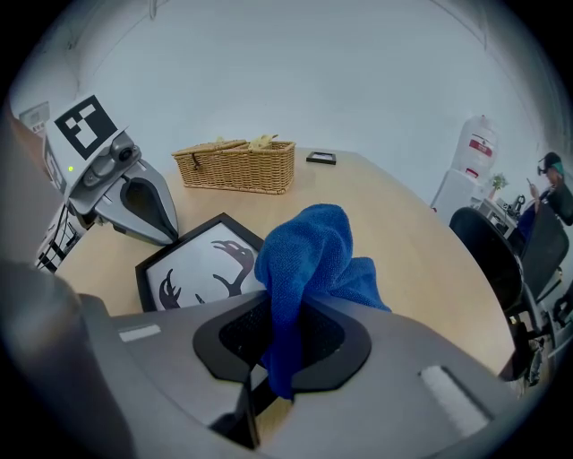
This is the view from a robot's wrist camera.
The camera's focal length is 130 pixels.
Locate the bunched blue cloth and estimate the distance from the camera (inches). (Use null if it's out of view.)
Answer:
x=309, y=261, 4 inches
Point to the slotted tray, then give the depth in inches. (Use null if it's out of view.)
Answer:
null
